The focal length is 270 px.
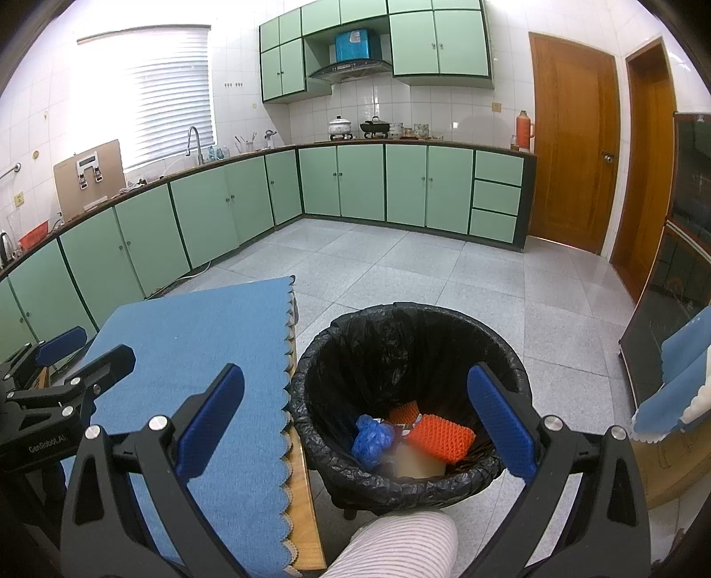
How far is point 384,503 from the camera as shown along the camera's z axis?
217 mm

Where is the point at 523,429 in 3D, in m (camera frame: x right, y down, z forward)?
(0.052, 0.043, 0.065)

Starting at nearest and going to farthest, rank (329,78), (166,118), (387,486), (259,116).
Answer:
(387,486) → (166,118) → (329,78) → (259,116)

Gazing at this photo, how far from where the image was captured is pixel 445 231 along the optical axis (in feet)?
6.735

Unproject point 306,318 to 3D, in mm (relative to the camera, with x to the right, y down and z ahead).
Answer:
(-253, 132, 1319)

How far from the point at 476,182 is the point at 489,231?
385mm

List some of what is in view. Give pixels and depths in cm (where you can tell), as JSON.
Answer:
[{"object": "black bag", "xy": [413, 329], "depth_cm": 48.0}, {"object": "striped knee", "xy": [400, 547]}, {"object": "crumpled blue bag", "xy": [371, 437], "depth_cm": 42.6}, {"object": "orange foam net", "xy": [439, 436]}]

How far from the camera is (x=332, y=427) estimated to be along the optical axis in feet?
1.263

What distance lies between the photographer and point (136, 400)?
1.034 ft

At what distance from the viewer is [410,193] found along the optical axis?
2034mm

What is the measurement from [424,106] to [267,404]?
8.462ft

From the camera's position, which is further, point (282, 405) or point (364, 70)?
point (364, 70)

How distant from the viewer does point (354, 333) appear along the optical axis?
452 millimetres

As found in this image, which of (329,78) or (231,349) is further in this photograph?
(329,78)

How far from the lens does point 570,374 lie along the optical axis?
0.852 m

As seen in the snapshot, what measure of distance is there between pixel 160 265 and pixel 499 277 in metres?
2.230

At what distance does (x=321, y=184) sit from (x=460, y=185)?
1.258 m

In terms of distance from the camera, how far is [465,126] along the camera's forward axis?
1.939 m
